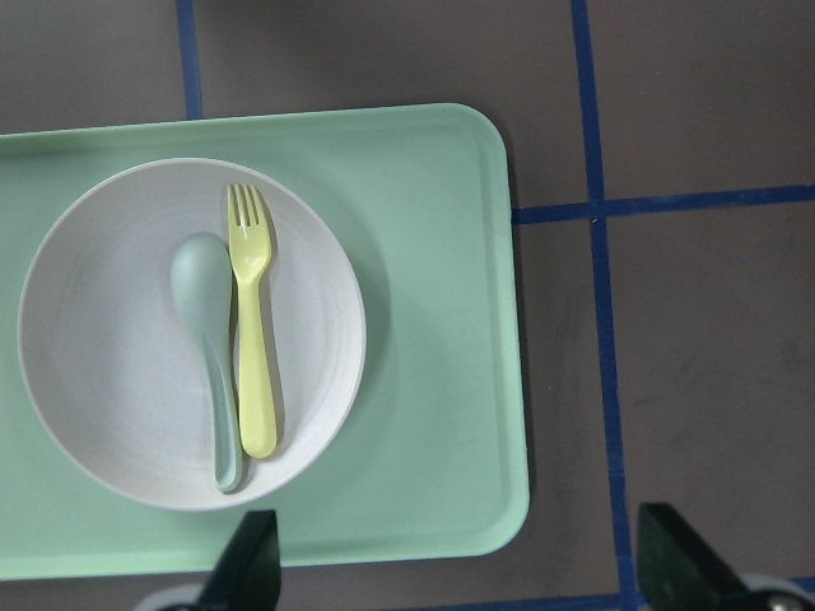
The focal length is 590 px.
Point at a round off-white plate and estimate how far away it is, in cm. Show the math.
Pixel: (115, 374)
Endpoints: (191, 159), (191, 509)
Apparent size = 509 - 159 = 350 px
Actual size ≈ 19.9 cm
Distance from the camera = focal length * actual size / apparent size = 590 * 19.9 / 350 = 33.5 cm
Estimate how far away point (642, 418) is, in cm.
35.8
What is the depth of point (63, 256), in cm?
33.7
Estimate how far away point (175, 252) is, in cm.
35.3
